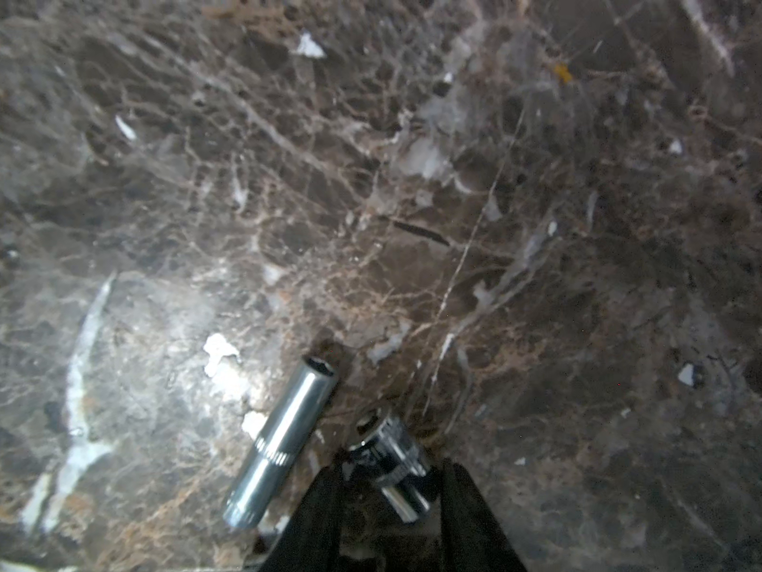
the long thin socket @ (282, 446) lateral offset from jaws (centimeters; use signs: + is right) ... -2.9
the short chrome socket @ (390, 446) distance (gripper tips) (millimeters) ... 12
